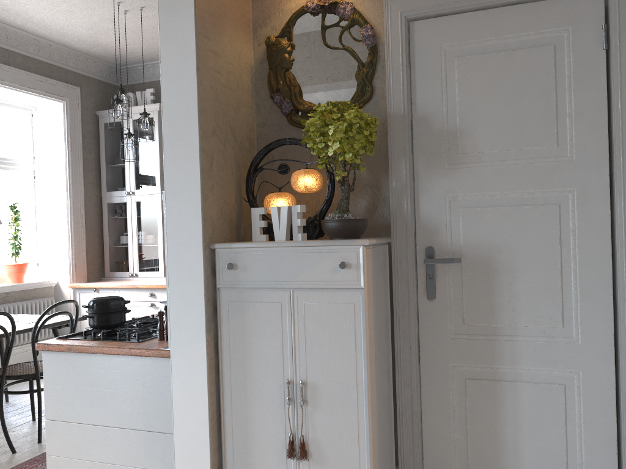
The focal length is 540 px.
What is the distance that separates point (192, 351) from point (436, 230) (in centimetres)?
111

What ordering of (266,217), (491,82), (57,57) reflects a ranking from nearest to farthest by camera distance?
(491,82) → (266,217) → (57,57)

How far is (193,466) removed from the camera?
2.18 meters

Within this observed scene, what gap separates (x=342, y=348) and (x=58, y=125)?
197 inches

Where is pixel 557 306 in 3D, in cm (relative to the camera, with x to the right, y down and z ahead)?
(87, 28, 212)

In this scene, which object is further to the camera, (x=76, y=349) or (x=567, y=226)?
(x=76, y=349)

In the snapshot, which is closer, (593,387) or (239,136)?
(593,387)

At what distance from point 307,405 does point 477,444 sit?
744 mm

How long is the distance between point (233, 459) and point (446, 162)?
148 centimetres

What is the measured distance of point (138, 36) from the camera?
5.34 meters

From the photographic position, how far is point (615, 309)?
2.08 metres

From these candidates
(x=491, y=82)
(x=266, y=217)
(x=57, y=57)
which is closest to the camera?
(x=491, y=82)

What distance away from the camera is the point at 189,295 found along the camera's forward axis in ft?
7.11

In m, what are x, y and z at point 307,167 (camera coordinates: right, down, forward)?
(-0.13, -0.31, 2.48)

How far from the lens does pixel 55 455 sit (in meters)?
2.49

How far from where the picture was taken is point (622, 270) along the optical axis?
2006 millimetres

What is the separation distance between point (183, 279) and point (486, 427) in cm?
137

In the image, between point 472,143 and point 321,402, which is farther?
point 472,143

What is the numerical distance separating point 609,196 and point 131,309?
468 cm

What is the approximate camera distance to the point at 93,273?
6034mm

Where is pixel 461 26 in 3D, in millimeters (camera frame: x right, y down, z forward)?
(514, -852, 2217)

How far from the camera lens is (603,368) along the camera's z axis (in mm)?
2068

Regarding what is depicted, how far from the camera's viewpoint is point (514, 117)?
216 cm
